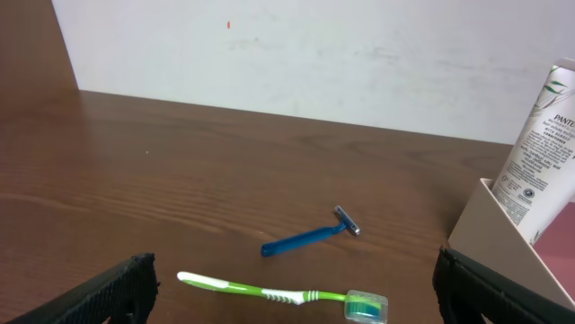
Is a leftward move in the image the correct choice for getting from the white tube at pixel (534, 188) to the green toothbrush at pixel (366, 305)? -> yes
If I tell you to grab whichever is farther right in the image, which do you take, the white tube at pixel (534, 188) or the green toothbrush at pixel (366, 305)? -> the white tube
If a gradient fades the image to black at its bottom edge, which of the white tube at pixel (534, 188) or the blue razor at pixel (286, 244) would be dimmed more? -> the blue razor
